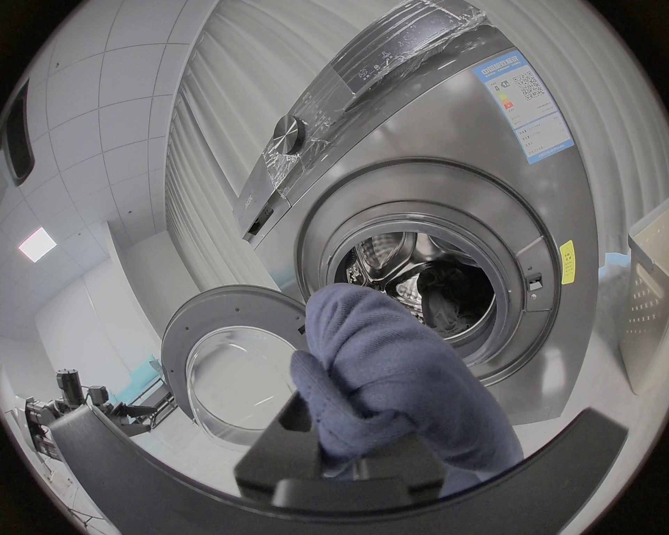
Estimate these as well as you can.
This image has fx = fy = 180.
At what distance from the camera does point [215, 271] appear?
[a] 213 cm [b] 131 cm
a
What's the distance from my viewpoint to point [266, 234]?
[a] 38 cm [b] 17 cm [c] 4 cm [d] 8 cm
a
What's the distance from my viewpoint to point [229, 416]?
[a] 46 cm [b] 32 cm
b
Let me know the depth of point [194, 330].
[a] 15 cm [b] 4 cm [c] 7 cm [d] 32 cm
d
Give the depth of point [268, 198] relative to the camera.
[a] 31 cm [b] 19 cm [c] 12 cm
a
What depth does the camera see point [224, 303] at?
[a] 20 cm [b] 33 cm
b
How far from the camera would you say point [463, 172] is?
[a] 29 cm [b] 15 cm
b
